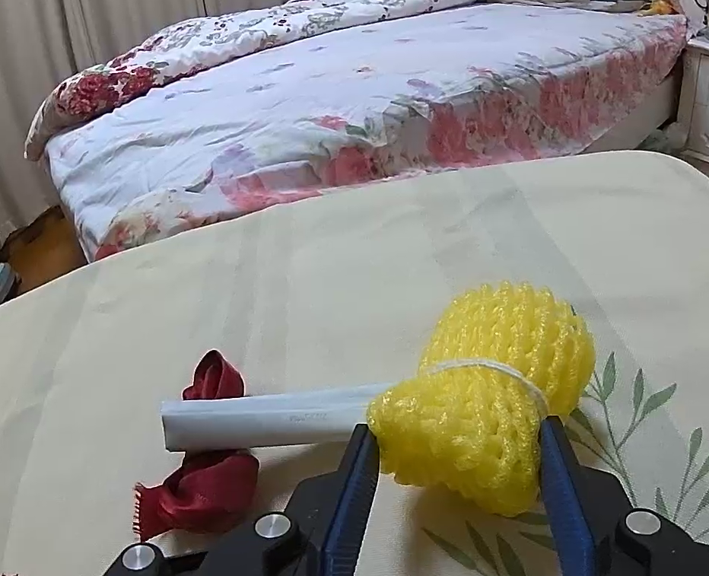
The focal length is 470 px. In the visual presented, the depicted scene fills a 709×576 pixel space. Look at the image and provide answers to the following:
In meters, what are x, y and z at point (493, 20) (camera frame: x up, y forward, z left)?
(0.718, 1.053, -0.327)

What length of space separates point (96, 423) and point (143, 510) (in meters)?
0.08

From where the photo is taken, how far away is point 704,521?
10.2 cm

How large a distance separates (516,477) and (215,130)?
0.51 meters

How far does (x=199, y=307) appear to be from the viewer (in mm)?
242

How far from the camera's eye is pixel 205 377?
6.64 inches

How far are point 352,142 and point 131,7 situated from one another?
2.47 metres

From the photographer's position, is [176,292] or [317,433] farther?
[176,292]

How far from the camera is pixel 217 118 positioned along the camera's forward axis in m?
0.55

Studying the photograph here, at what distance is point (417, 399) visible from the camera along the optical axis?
0.363 feet

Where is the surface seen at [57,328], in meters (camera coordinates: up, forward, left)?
(-0.021, 0.262, 0.199)

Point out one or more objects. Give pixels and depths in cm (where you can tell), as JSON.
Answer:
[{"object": "yellow foam fruit net", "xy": [488, 403]}, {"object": "red ribbon", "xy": [199, 487], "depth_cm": 13.0}, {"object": "white flat tube", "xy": [252, 418], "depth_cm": 14.2}]

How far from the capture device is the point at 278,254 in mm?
263

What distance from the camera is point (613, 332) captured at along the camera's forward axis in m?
0.17

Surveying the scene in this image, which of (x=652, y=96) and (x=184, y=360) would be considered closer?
(x=184, y=360)

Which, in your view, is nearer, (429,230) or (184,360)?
(184,360)

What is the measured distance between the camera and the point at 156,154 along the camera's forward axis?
1.694 feet

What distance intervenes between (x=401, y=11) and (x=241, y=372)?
1.44 m
